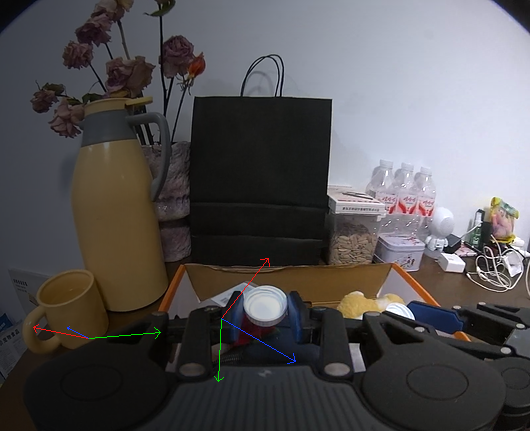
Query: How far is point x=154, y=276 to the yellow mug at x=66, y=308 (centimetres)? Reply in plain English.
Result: Estimated: 15.6 cm.
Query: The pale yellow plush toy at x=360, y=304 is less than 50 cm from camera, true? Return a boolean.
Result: True
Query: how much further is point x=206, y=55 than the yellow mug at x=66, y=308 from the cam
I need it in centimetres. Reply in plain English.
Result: by 21.2 cm
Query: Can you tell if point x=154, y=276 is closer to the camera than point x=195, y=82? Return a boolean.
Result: True
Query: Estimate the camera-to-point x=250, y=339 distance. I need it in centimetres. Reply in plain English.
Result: Looks like 20.9 cm.
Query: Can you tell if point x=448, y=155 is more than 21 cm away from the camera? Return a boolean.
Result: True
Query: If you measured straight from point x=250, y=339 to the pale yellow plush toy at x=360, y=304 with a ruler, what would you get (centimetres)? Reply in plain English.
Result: Somewhere around 15.8 cm.
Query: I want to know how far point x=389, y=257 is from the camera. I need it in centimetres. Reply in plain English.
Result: Looks like 46.7 cm.
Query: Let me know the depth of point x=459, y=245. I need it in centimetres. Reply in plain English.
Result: Approximately 55.4 cm.
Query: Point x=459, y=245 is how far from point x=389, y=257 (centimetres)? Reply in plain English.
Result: I'd say 32.0 cm.
